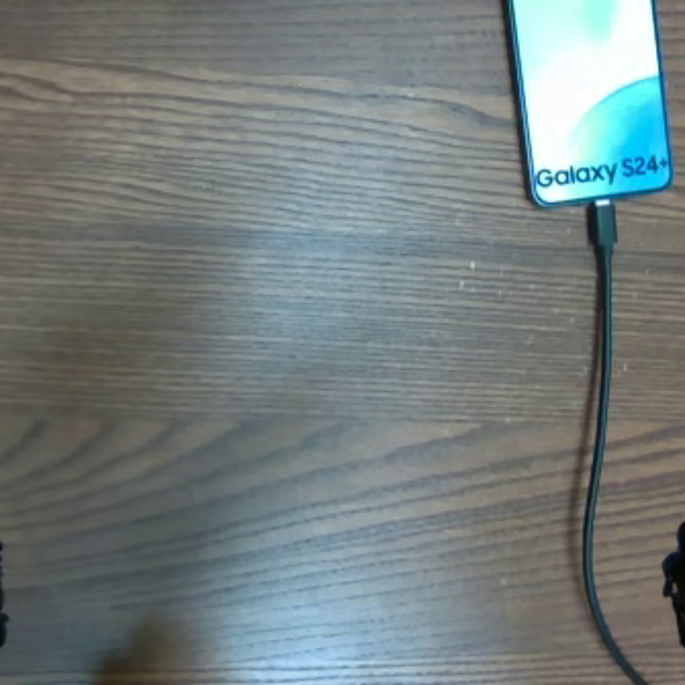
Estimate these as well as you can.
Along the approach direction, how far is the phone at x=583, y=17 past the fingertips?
28.5 cm

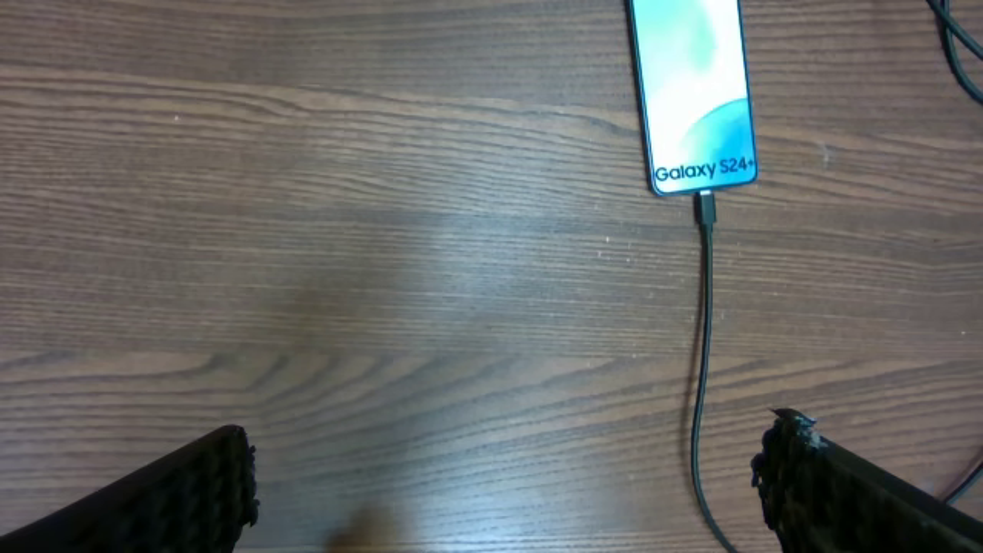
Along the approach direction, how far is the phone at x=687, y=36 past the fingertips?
29.0 cm

